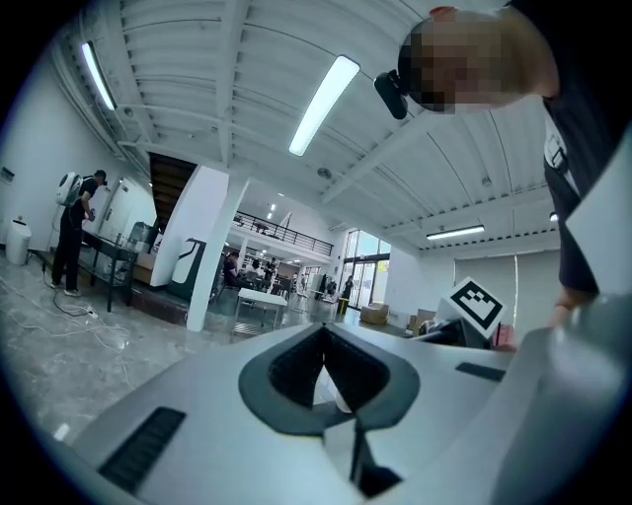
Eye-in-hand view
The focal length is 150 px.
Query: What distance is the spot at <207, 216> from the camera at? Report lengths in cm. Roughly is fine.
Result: Close to 262cm.
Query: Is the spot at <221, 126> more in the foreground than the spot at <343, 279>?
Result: yes
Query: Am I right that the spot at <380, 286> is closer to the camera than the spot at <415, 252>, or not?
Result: no
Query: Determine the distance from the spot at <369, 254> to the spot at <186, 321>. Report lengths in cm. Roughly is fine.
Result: The distance is about 542cm.
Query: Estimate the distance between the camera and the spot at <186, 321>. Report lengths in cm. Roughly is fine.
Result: It's about 163cm away.
